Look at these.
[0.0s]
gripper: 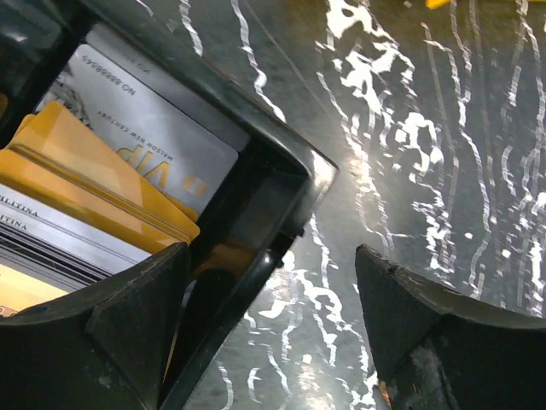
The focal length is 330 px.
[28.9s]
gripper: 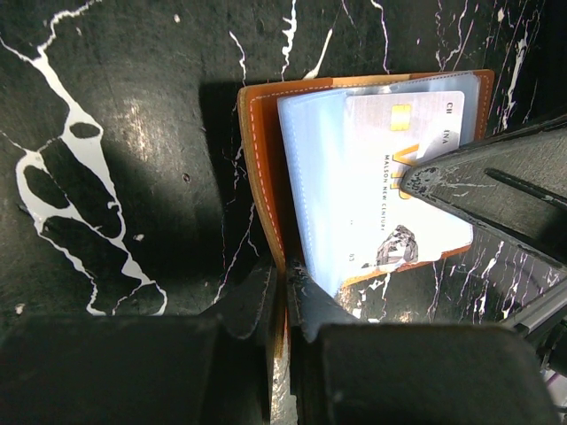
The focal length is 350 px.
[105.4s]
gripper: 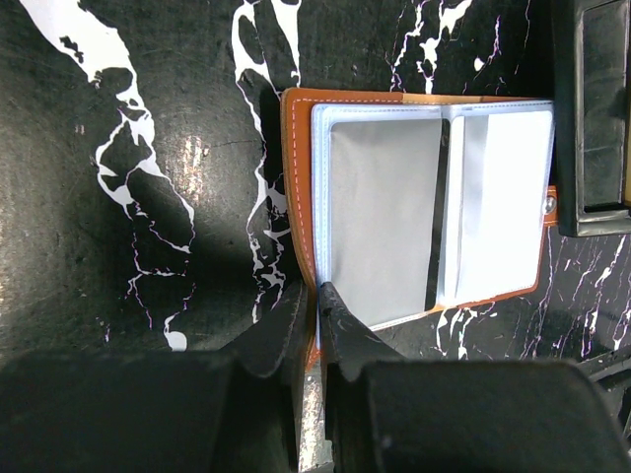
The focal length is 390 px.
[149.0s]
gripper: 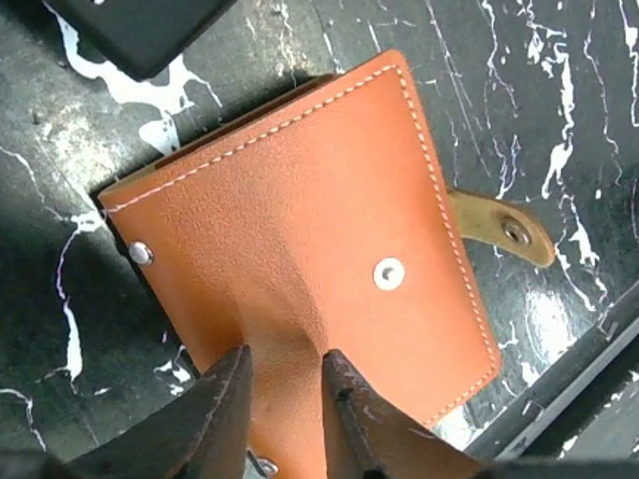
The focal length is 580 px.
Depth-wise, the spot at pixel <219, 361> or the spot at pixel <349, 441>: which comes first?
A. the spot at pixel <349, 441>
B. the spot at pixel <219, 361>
A.
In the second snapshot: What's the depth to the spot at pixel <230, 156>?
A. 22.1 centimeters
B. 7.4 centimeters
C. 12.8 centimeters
C.
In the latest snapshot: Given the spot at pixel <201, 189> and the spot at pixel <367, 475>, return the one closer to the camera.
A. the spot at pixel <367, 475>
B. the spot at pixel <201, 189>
A.
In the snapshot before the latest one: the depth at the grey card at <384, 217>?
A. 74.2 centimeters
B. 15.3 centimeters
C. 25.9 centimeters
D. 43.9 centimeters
B.
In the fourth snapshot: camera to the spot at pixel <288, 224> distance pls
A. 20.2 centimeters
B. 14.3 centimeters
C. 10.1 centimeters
B.
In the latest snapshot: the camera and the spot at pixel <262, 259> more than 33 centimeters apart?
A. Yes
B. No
B.
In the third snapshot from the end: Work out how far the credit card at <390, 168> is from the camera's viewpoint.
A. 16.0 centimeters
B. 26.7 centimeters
A.
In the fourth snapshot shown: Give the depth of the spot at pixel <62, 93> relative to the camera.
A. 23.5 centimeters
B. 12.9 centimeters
B.
